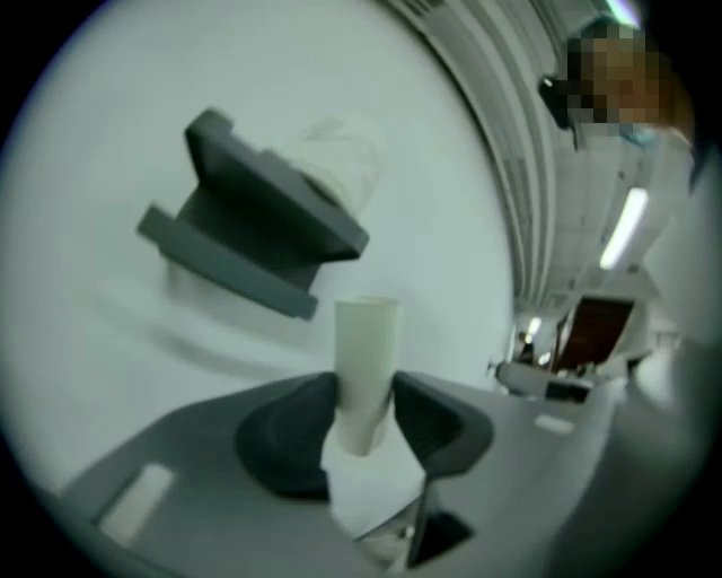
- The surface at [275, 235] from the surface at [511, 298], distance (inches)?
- That's roughly 100 in.
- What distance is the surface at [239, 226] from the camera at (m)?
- It's 0.15 m away.
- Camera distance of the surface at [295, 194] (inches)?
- Estimated at 4 in.
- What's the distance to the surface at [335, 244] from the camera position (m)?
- Somewhere near 0.14 m.
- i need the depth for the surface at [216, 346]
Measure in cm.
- It's about 15 cm away.
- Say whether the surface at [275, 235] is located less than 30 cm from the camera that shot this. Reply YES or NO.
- YES.
